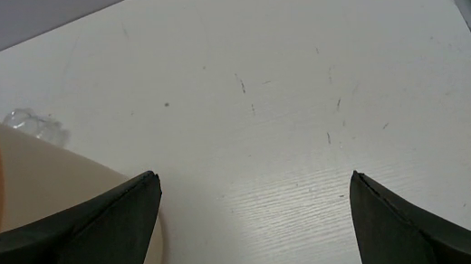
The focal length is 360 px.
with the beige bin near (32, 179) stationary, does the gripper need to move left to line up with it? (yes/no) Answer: yes
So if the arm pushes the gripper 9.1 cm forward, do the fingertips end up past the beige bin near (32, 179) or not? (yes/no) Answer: yes
